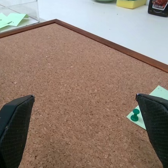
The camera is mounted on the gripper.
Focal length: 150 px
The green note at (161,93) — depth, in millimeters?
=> 204 mm
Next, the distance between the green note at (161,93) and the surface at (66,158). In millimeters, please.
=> 147 mm
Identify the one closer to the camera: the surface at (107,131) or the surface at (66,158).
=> the surface at (66,158)
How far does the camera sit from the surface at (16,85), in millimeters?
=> 196 mm
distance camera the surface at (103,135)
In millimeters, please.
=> 148 mm
